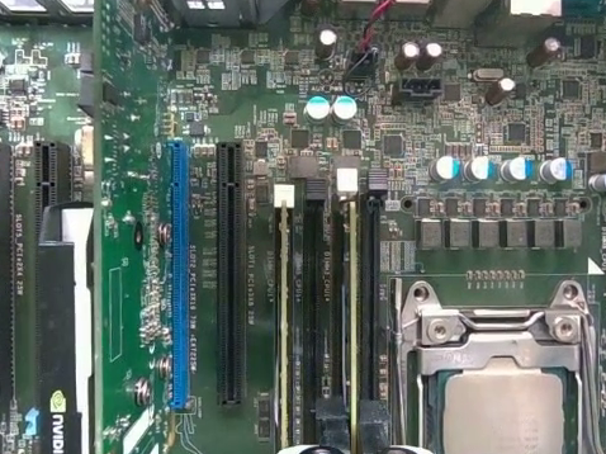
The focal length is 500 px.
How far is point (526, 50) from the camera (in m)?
0.18
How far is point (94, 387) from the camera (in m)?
0.11
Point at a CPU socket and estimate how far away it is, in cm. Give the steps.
Location: (503, 405)
Opposite edges: (399, 386), (597, 386)
Apparent size = 597 − 399 = 198 px
Actual size ≈ 7.4 cm
Distance from the camera = focal length × actual size / apparent size = 500 × 7.4 / 198 = 18.7 cm
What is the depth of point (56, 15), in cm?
17.1
